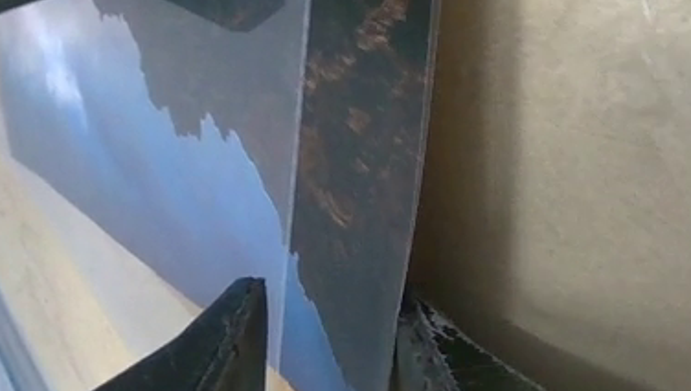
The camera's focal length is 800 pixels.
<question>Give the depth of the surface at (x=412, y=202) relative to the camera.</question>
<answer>5.1 inches.</answer>
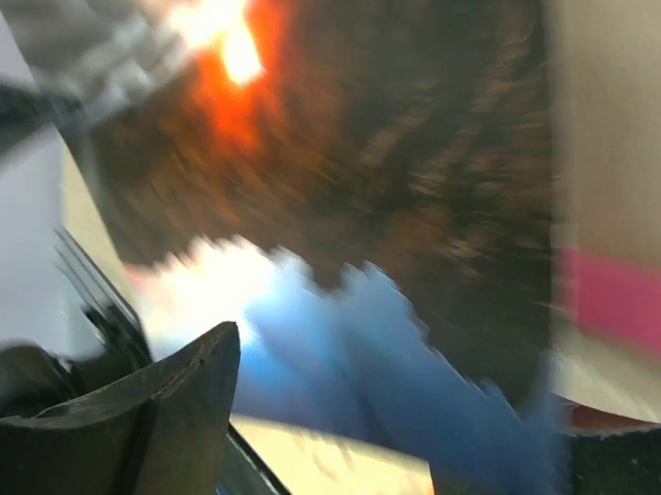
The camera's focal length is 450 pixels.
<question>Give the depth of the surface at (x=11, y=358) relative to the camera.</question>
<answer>15.1 inches.</answer>
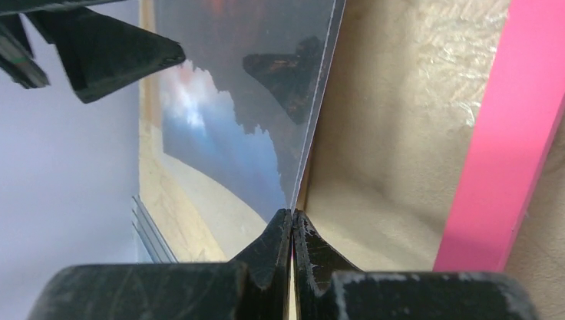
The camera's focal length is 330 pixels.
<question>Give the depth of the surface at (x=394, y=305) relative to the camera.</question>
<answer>1.2 inches.</answer>
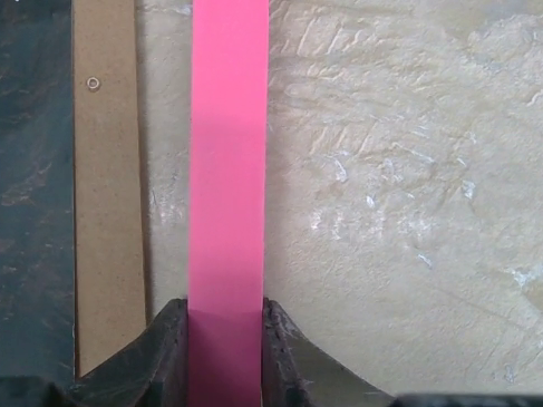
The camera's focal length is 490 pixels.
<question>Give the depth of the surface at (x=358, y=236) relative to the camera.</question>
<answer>6.0 inches.</answer>
